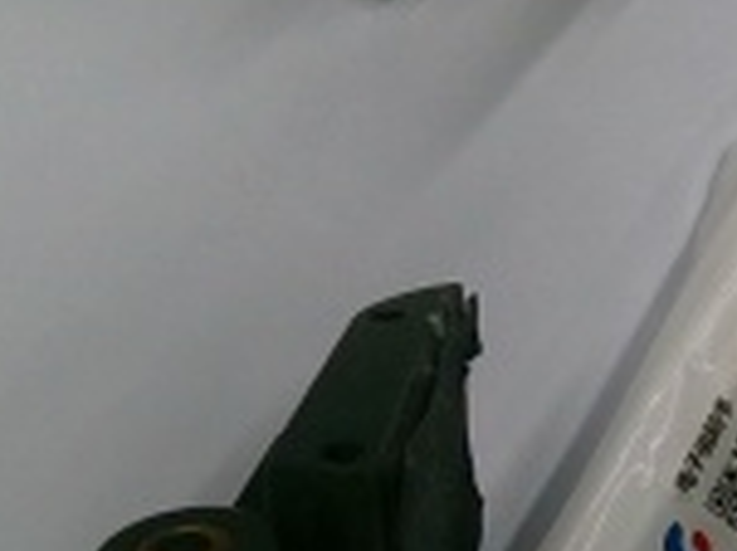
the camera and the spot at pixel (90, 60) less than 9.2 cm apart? No.
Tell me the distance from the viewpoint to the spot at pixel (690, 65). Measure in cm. 14.0 cm.
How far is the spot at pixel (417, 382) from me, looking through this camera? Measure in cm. 8.4 cm.
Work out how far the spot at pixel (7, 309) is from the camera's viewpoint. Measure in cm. 13.3 cm.
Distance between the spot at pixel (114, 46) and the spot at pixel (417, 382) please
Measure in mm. 81 mm.
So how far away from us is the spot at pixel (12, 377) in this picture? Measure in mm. 129 mm.
